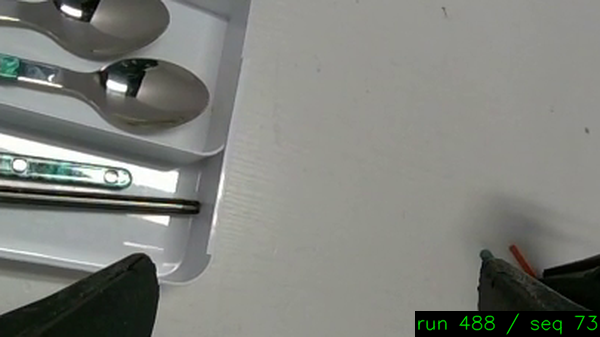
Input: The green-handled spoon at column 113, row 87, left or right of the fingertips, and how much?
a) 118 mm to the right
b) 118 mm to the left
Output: b
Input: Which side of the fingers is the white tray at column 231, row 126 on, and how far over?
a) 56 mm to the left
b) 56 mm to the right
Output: a
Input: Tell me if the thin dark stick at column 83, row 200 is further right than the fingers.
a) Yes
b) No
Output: b
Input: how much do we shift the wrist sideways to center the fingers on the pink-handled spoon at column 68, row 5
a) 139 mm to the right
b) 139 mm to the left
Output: b
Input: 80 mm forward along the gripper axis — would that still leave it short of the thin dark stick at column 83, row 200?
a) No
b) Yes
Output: b
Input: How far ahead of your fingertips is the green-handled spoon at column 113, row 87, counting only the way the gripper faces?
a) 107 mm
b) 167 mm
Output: b
